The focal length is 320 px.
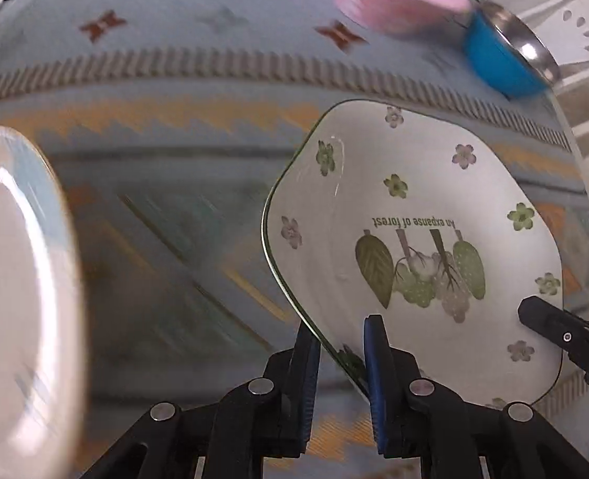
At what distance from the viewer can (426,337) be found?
14.8 cm

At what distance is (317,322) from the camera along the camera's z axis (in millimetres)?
109

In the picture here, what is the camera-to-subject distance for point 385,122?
6.88 inches

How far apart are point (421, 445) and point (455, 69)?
0.327 m

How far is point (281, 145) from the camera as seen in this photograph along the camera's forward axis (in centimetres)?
18.7

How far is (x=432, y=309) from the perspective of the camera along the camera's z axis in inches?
6.14

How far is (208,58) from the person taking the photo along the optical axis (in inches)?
7.63

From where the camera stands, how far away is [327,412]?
0.150 metres

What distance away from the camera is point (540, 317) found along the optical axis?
5.79 inches

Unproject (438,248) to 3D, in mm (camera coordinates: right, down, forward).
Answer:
(82, 5, 172)

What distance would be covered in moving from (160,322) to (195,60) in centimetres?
16.8

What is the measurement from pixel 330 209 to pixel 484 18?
257 millimetres

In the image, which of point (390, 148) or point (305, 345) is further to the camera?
point (390, 148)

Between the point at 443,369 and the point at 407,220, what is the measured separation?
8.5 cm

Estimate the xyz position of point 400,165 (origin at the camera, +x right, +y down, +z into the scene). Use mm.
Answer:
(63, -45, 182)

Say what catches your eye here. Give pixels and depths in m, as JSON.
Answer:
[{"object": "plate", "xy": [417, 227], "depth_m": 0.174}]

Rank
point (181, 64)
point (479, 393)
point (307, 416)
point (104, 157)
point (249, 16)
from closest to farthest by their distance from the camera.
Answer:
point (307, 416) → point (479, 393) → point (104, 157) → point (181, 64) → point (249, 16)

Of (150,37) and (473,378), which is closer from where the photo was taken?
(473,378)
